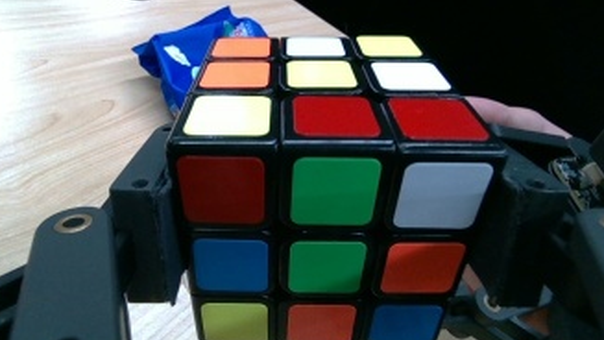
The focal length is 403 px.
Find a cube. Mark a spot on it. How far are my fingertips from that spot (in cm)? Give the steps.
Where the fingertips would meet: at (310, 147), depth ≈ 11.2 cm
Cube: at (328, 196), depth ≈ 7.8 cm
Forward = object depth - fingertip depth = 7.8 - 11.2 = -3.4 cm
Right of the fingertips ≈ 0.0 cm
Down from the fingertips ≈ 0.9 cm
Distance = √(forward² + right² + down²) = √((-3.4)² + 0.0² + 0.9²) = 3.5 cm
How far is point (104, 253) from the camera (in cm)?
6.3
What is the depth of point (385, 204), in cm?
7.7
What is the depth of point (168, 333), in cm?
19.7
